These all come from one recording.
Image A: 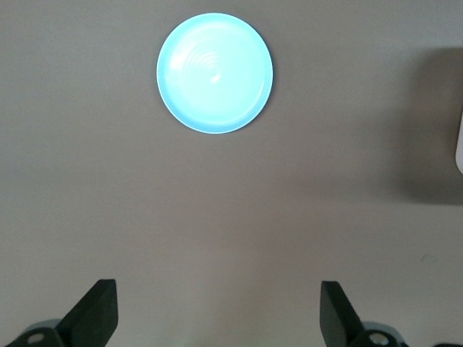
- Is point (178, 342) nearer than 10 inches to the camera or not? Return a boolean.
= false
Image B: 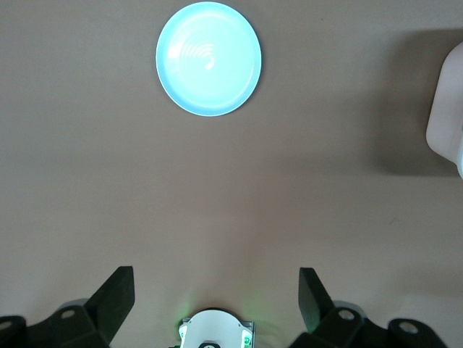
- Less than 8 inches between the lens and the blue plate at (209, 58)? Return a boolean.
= false
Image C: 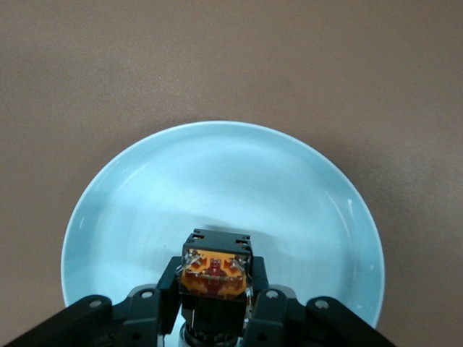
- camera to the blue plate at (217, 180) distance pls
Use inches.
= 6.4
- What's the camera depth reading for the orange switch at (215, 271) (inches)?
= 5.0
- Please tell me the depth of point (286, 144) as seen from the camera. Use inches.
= 6.1
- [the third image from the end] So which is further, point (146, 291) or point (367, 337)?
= point (146, 291)
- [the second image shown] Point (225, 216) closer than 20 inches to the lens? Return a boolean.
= false
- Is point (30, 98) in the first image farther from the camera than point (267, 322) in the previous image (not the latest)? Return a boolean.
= false
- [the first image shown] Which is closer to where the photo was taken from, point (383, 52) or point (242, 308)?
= point (383, 52)
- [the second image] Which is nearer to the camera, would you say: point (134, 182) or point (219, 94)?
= point (219, 94)
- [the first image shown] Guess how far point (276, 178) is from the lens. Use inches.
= 23.5
